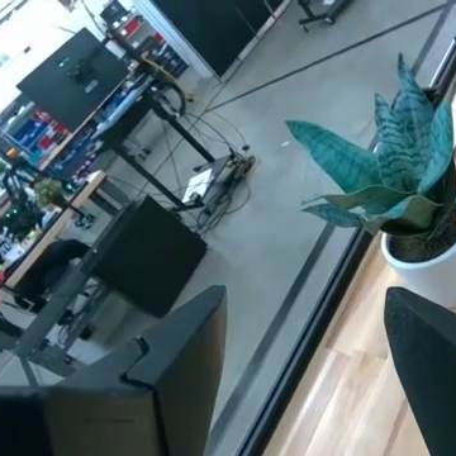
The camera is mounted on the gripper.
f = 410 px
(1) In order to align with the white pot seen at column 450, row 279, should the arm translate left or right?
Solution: Right.
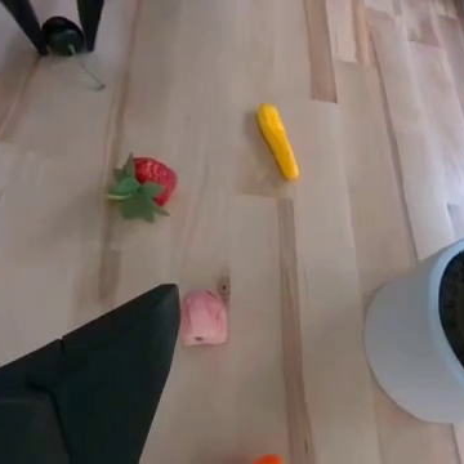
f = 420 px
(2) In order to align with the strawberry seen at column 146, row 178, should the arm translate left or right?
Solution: Left.
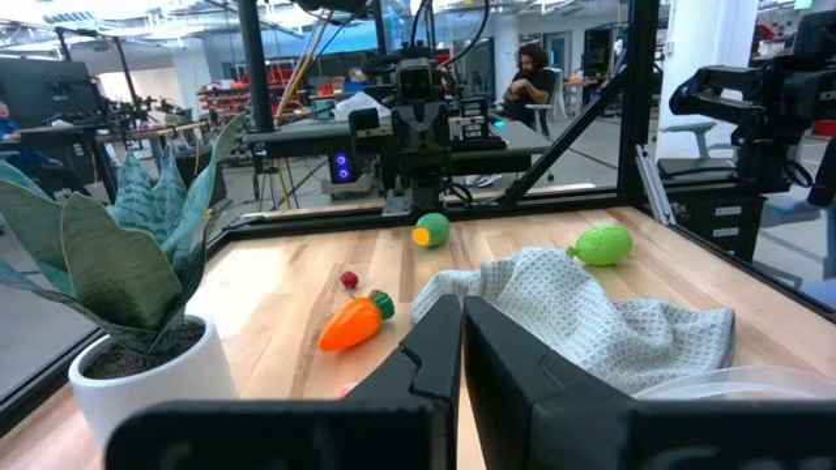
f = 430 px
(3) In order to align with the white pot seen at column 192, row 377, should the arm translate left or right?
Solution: Left.
